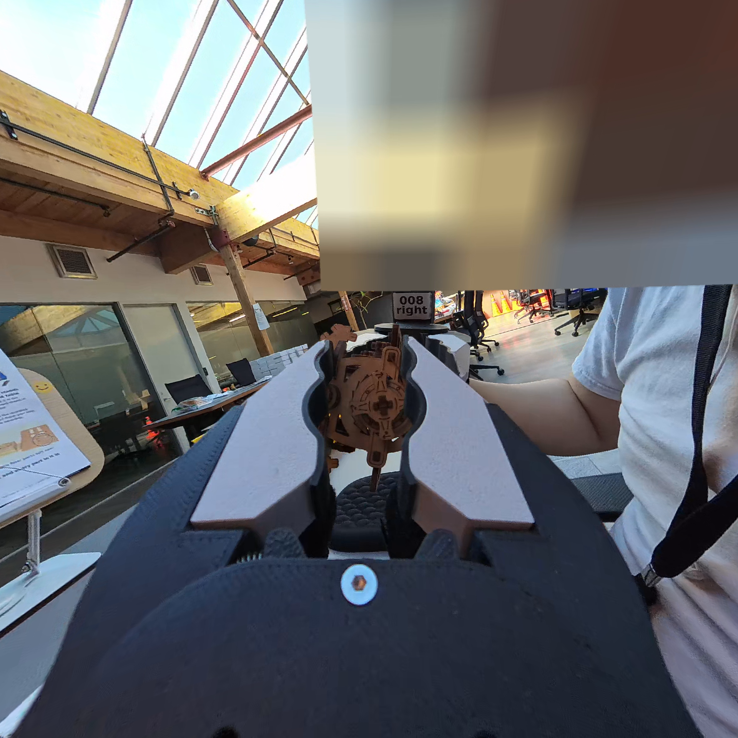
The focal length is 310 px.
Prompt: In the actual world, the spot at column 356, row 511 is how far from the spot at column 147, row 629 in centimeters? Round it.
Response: ~35 cm

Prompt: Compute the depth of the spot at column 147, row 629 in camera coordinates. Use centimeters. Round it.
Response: ~5 cm

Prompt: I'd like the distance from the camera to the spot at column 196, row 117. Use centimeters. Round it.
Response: ~435 cm

